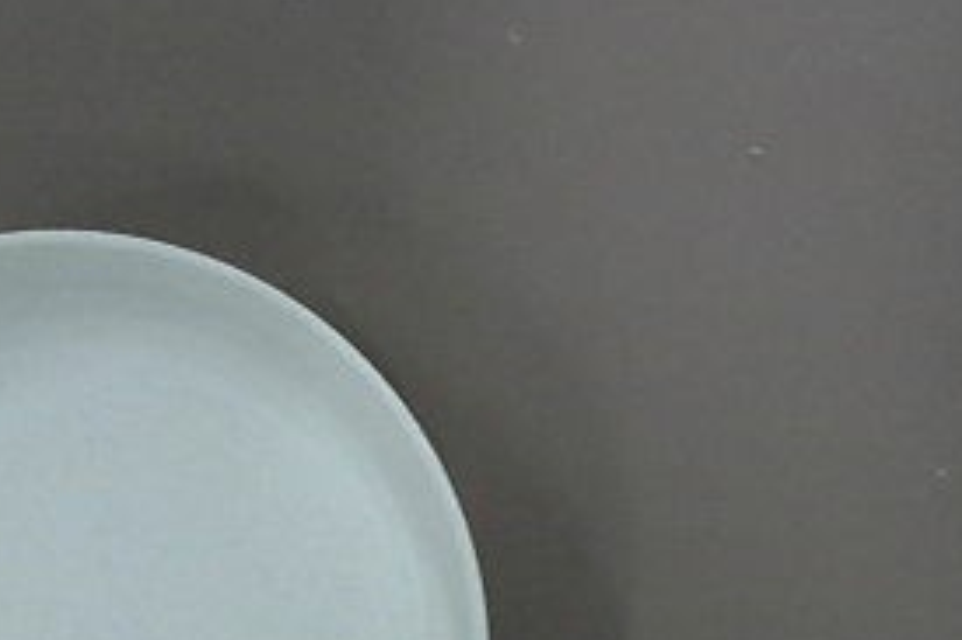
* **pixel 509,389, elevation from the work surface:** 0 centimetres.
